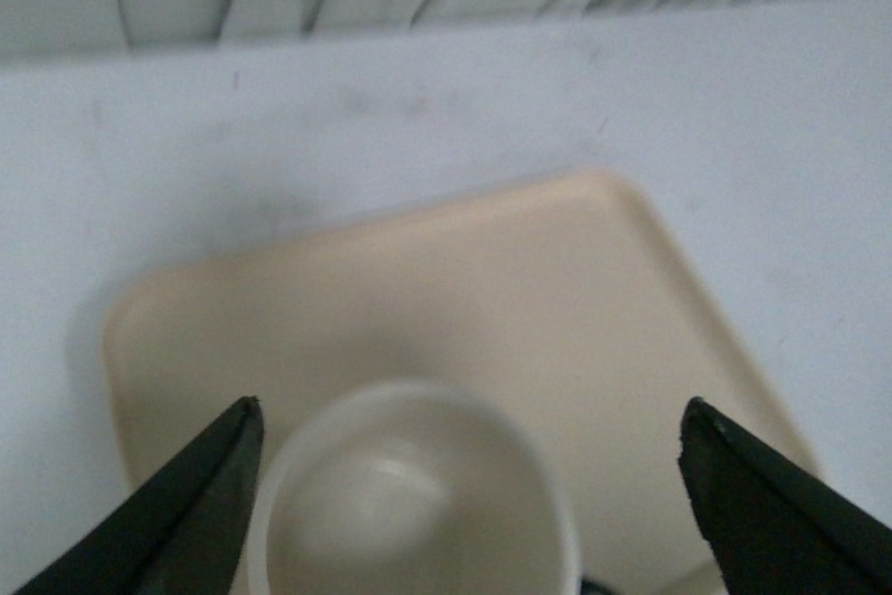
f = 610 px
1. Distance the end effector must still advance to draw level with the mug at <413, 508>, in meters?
0.091m.
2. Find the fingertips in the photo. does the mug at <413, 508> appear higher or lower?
Lower.
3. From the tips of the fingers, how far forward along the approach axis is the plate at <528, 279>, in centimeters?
20.0cm.
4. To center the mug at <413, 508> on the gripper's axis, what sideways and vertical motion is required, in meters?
Left: 0.004m, down: 0.139m.
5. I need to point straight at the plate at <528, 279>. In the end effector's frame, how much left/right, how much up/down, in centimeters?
Right: 5.8cm, down: 9.4cm.
